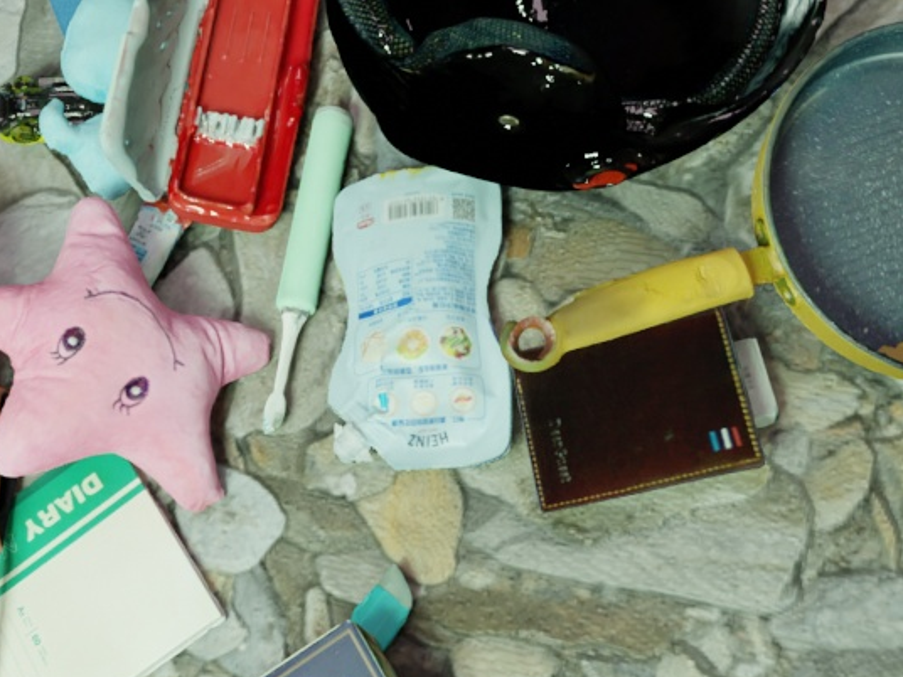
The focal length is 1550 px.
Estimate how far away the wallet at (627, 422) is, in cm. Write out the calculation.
Opposite edges: (527, 446), (743, 387)
Actual span ≈ 12.2 cm
Apparent span = √((743 − 527)² + (446 − 387)²) = 224 px
Distance = focal length × actual span ÷ apparent span = 1550 × 12.2 ÷ 224 = 84.4 cm
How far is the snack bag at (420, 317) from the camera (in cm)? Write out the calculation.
Opposite edges: (420, 168), (420, 469)
Actual span ≈ 17.9 cm
Apparent span = 469 − 168 = 301 px
Distance = focal length × actual span ÷ apparent span = 1550 × 17.9 ÷ 301 = 92.2 cm
